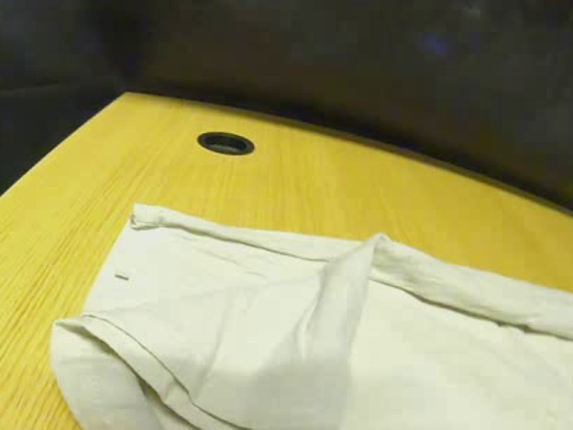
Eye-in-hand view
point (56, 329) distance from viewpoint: 162 mm
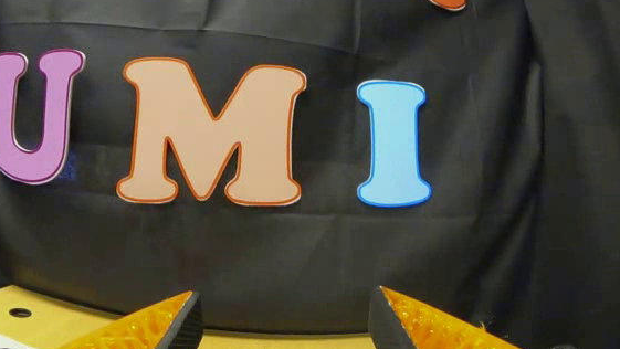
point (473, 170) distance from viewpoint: 761 mm
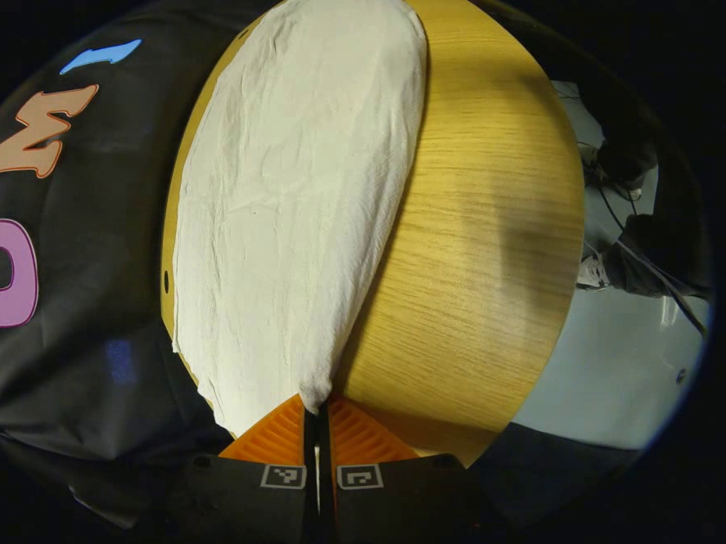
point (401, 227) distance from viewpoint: 100 mm
